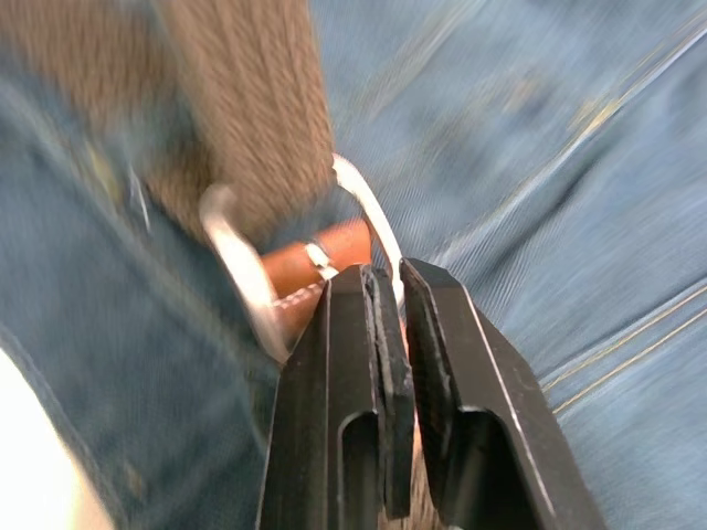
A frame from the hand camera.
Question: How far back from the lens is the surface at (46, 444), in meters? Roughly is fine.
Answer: 0.10 m

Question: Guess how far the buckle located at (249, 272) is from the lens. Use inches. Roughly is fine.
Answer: 4 in

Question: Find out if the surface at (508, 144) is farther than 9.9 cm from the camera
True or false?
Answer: True

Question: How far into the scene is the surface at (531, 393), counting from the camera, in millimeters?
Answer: 62 mm

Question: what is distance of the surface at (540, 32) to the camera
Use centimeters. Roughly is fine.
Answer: 19 cm

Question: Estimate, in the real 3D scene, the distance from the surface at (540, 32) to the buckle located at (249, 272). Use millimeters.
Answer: 173 mm

